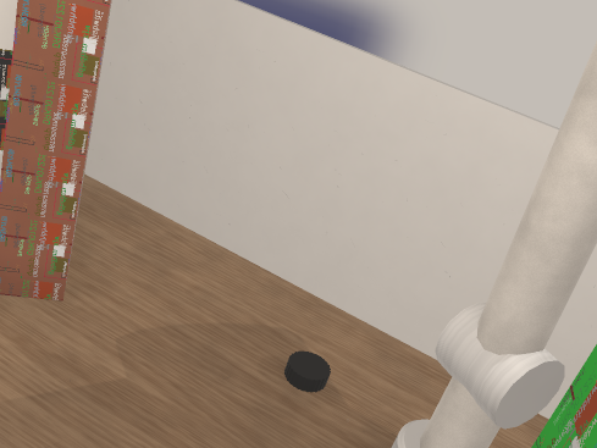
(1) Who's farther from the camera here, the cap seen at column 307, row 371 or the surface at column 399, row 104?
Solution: The surface at column 399, row 104.
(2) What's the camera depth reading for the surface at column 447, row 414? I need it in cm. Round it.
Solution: 43 centimeters.
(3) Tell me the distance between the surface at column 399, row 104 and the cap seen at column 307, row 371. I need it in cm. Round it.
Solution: 53 centimeters.
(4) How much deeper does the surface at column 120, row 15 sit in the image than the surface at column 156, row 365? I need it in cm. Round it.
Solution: 61 centimeters.
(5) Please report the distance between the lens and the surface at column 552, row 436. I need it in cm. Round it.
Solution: 48 centimeters.
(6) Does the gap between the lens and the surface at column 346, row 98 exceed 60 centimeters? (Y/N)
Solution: Y.
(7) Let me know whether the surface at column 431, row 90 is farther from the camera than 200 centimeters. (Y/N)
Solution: N.
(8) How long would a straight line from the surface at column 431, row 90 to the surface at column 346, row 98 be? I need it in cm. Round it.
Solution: 14 centimeters.
